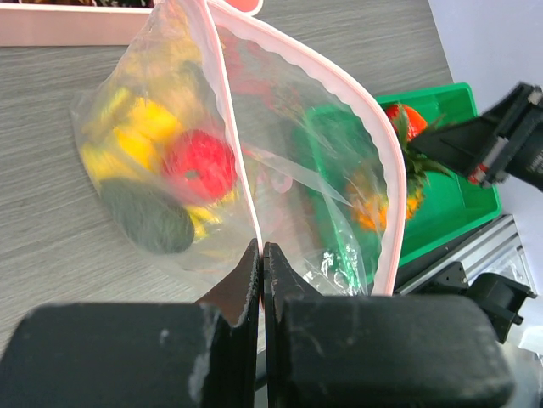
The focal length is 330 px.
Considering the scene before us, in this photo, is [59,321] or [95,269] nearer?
[59,321]

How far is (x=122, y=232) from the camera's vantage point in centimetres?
37.8

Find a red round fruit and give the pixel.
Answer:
(200,165)

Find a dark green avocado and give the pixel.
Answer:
(146, 223)

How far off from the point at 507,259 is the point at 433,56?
1.476ft

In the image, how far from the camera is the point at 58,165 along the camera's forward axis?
0.36 m

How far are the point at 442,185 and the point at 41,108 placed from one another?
63.2 centimetres

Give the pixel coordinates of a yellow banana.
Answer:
(140, 127)

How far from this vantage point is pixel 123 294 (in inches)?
14.71

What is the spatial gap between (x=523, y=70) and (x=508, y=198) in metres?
0.27

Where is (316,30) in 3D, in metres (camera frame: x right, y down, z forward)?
(0.069, -0.279, 0.526)

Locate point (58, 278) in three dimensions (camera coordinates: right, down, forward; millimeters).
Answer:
(-226, 76, 347)

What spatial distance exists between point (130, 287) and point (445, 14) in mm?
757

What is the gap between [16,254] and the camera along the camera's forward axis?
1.093ft

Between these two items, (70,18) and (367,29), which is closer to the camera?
(70,18)

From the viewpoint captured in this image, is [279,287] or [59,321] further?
[279,287]

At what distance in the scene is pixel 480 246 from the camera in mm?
664

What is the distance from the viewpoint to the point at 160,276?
1.287 ft

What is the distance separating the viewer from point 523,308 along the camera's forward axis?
44.3cm

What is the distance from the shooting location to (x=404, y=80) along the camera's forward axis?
1.988 feet
